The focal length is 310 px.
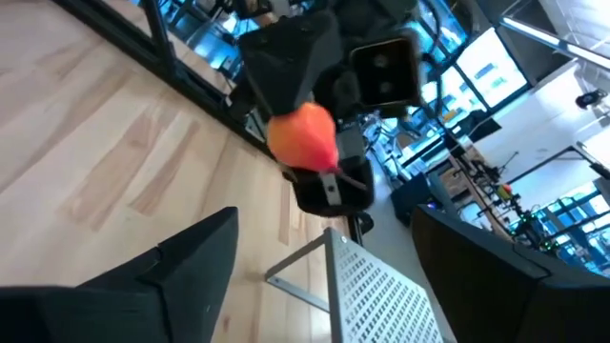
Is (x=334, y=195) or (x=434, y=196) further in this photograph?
(x=434, y=196)

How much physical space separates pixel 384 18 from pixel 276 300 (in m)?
0.38

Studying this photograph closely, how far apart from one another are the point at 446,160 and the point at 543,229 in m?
1.29

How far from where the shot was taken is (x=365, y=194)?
236mm

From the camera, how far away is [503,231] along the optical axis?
2967 millimetres

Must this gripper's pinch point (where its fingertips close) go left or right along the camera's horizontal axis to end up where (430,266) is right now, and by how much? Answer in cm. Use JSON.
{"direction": "right", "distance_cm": 2.8}

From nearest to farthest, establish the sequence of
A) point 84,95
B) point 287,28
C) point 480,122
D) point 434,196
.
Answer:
point 287,28 < point 84,95 < point 434,196 < point 480,122

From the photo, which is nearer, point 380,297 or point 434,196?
point 380,297

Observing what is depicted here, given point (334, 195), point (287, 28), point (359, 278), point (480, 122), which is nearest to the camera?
point (287, 28)

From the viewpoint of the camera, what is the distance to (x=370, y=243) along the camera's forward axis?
8.784 ft

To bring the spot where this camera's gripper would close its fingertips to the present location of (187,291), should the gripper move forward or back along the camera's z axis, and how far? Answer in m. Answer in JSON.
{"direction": "back", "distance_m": 0.040}

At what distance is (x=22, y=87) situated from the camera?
0.36 metres

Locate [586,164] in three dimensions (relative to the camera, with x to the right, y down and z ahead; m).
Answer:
(3.333, -0.055, 3.625)

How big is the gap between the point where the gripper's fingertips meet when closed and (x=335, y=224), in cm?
60.7

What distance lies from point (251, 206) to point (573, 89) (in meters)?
4.91

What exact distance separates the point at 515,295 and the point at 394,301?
1.221 feet

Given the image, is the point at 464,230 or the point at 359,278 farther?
the point at 359,278

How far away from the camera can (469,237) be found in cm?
7.8

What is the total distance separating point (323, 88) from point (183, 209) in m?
0.30

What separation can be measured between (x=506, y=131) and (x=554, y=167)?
2.229 feet

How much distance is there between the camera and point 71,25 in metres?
0.48

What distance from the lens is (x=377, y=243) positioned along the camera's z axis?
2782mm

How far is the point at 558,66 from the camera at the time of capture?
12.989 feet

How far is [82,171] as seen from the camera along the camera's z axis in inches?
13.91

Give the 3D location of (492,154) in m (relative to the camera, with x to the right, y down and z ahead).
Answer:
(2.454, -0.186, 4.019)

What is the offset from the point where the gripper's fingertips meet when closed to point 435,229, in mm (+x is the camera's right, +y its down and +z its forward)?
(28, -1, -18)

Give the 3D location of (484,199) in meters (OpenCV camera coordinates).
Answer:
(1.942, 0.327, 3.315)
